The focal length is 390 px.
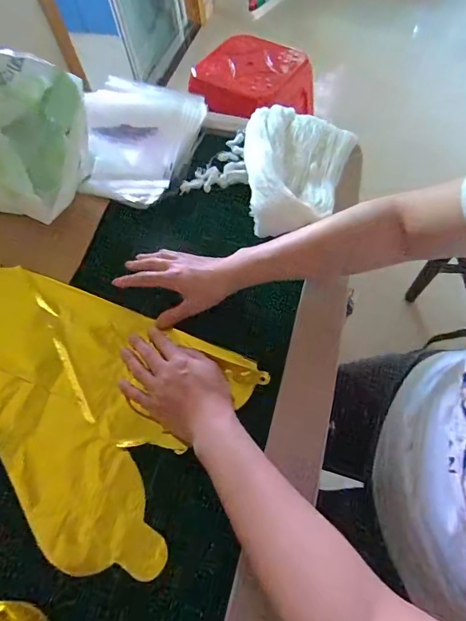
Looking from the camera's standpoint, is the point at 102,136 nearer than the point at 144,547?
No

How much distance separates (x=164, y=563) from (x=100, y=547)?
0.205 ft

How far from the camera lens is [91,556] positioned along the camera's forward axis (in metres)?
0.404

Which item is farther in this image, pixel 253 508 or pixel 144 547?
pixel 144 547

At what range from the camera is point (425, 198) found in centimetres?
39.0

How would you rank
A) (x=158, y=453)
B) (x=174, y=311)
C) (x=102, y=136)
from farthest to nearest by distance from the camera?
(x=102, y=136)
(x=174, y=311)
(x=158, y=453)

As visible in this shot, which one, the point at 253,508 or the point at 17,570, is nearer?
the point at 253,508

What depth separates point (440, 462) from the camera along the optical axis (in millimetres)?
370

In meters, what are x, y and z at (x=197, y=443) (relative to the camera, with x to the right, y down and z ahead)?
(-0.033, 0.125, 0.411)

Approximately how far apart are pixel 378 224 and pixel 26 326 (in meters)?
0.444

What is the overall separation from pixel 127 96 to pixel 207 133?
169mm

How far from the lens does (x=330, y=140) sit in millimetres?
606

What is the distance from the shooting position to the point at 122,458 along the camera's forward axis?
0.446 metres

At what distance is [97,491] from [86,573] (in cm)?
6.6

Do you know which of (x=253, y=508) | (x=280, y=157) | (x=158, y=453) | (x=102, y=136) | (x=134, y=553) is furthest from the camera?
(x=102, y=136)

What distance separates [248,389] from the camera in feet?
1.521

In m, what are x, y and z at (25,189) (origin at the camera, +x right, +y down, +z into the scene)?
(-0.299, -0.185, 0.561)

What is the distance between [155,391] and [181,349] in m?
0.057

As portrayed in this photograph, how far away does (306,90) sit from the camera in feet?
3.781

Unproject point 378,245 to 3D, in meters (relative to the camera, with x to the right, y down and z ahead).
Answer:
(0.166, -0.080, 0.425)

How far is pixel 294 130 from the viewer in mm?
607

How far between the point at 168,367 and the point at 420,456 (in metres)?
0.287

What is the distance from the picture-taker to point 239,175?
591mm
